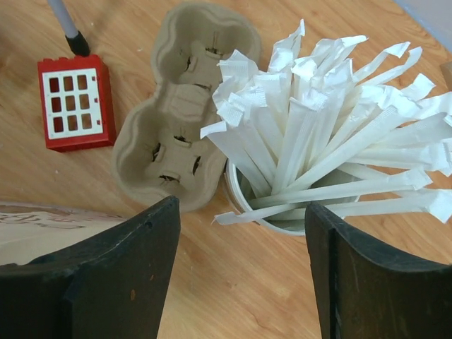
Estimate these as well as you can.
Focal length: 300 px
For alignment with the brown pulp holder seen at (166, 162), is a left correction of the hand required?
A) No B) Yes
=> B
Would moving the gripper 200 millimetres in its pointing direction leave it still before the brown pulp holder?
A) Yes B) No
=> B
